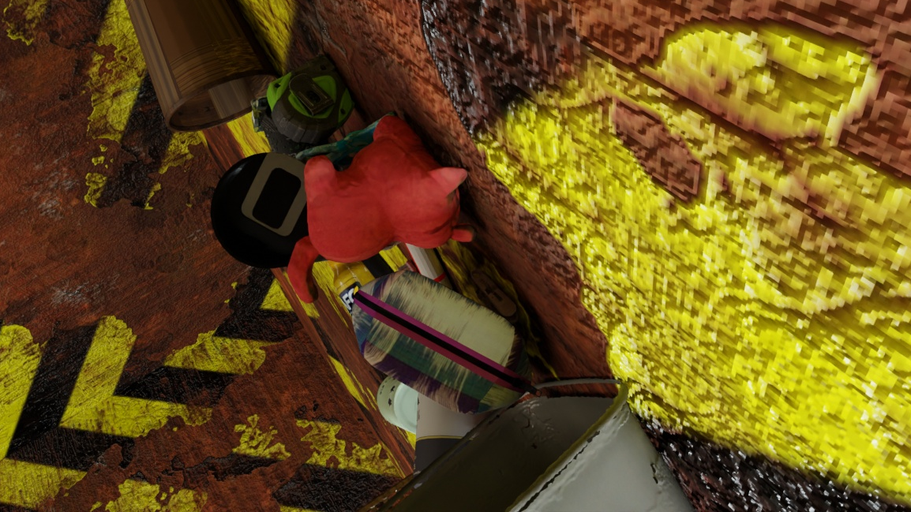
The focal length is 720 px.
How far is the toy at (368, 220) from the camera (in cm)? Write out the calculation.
Edges: (297, 242), (467, 177)
Physical span parallel to the image plane ~ 11.7 cm
Apparent span = sqrt((467 - 297)**2 + (242 - 177)**2) = 182 px
Depth = focal length * physical span / apparent span = 720 * 11.7 / 182 = 46.3 cm
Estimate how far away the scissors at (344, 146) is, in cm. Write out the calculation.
Edges: (295, 156), (379, 122)
Physical span parallel to the image plane ~ 7.0 cm
Apparent span = sqrt((379 - 295)**2 + (156 - 122)**2) = 91 px
Depth = focal length * physical span / apparent span = 720 * 7.0 / 91 = 55.4 cm
